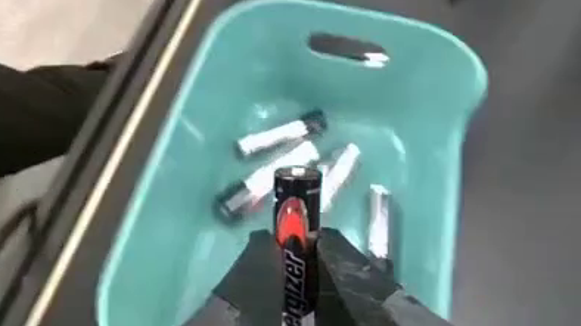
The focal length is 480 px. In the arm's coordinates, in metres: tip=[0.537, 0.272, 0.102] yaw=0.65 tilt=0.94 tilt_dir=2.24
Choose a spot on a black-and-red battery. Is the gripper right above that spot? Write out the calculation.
Black-and-red battery: pixel (294, 260)
Where the gripper would land: (281, 256)
Error right in the picture ≈ 0.000 m
Error up in the picture ≈ -0.008 m
Picture right, in the arm's axes = (cos(yaw), sin(yaw)) = (cos(0.65), sin(0.65)) = (0.796, 0.605)
Picture up, in the arm's axes = (-sin(yaw), cos(yaw)) = (-0.605, 0.796)
Move = error right × picture right + error up × picture up = 0.000 × (0.796, 0.605) + (-0.008) × (-0.605, 0.796) = (0.005, -0.006) m
New position = tip + move = (0.537, 0.272) + (0.005, -0.006) = (0.542, 0.266) m
Length of the move = √(0.005² + (-0.006)²) = 0.008 m
Lined up (within 0.02 m)? 0.008 < 0.02, so yes
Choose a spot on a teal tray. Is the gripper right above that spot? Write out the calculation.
Teal tray: pixel (198, 140)
Where the gripper would land: (281, 256)
Error right in the picture ≈ -0.027 m
Error up in the picture ≈ 0.068 m
Picture right, in the arm's axes = (cos(yaw), sin(yaw)) = (cos(0.65), sin(0.65)) = (0.796, 0.605)
Picture up, in the arm's axes = (-sin(yaw), cos(yaw)) = (-0.605, 0.796)
Move = error right × picture right + error up × picture up = -0.027 × (0.796, 0.605) + 0.068 × (-0.605, 0.796) = (-0.063, 0.038) m
New position = tip + move = (0.537, 0.272) + (-0.063, 0.038) = (0.474, 0.310) m
Length of the move = √((-0.063)² + 0.038²) = 0.074 m
Lined up (within 0.02 m)? 0.074 ≥ 0.02, so no
